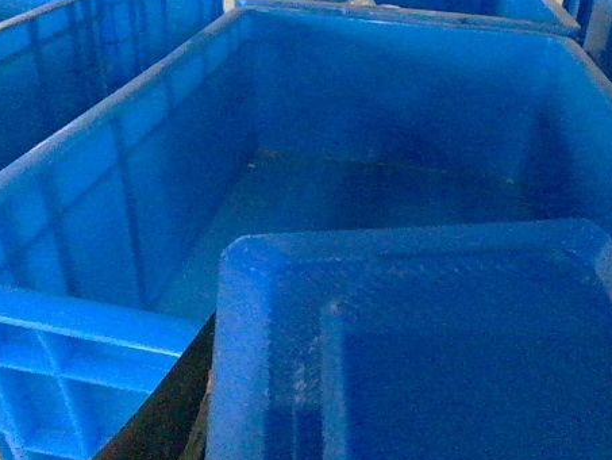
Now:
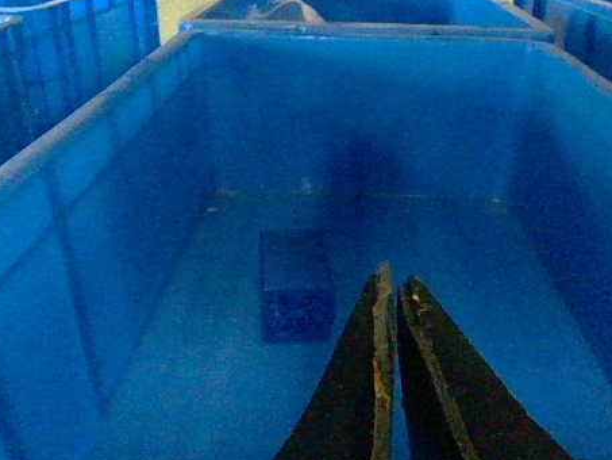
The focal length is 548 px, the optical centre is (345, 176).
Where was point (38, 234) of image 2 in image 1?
[106, 169]
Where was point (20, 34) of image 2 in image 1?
[101, 0]
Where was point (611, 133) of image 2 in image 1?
[599, 128]
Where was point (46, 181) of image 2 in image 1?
[114, 129]
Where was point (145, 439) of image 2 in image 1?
hidden
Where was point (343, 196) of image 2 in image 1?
[370, 165]
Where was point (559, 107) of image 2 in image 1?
[567, 100]
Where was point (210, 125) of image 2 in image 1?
[256, 91]
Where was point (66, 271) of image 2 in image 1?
[125, 200]
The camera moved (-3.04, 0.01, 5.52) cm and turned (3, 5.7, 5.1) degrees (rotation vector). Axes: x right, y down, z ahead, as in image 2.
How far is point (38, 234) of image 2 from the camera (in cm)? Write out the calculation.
In image 1: (106, 169)
Lens distortion: small
With the camera's turn undone = (106, 169) rotated by (-3, -5.7, -5.1) degrees = (39, 223)
Shift in y = 223 - 234 = -11 px
Pixels from centre = 223 - 176 = 47 px
Depth = (focal length * move down - pixels from centre * move ahead) / shift = (548 * 0.01 - 47 * 5.52) / (-11) = (5.48 - 259.44) / (-11) = -253.96 / (-11) = 23.1 cm
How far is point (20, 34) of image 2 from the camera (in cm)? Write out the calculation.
In image 1: (101, 0)
Lens distortion: small
With the camera's turn undone = (101, 0) rotated by (-3, -5.7, -5.1) degrees = (22, 48)
Shift in y = 48 - 34 = 14 px
Pixels from centre = 48 - 176 = -128 px
Depth = (focal length * move down - pixels from centre * move ahead) / shift = (548 * 0.01 - (-128) * 5.52) / 14 = (5.48 - (-706.56)) / 14 = 712.04 / 14 = 50.9 cm
